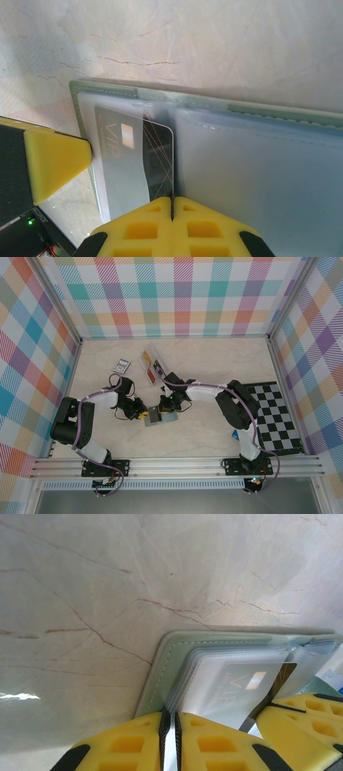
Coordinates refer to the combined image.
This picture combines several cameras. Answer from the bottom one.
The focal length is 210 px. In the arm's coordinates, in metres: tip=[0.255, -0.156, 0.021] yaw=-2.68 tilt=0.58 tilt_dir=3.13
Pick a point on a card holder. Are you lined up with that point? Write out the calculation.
Card holder: at (160, 664)
Going straight down, the gripper lands at: (170, 722)
Error right in the image: about -0.001 m
Error up in the image: about 0.034 m
Image right, in the arm's axes = (cos(yaw), sin(yaw)) = (cos(-2.68), sin(-2.68)) = (-0.895, -0.445)
Image up, in the arm's axes = (-sin(yaw), cos(yaw)) = (0.445, -0.895)
Move = error right * image right + error up * image up = -0.001 * (-0.895, -0.445) + 0.034 * (0.445, -0.895) = (0.016, -0.030) m
New position = tip + move = (0.255, -0.156) + (0.016, -0.030) = (0.271, -0.186) m
Length of the move = sqrt(0.016^2 + (-0.030)^2) = 0.034 m
Lined up (within 0.02 m)? 0.034 >= 0.02, so no
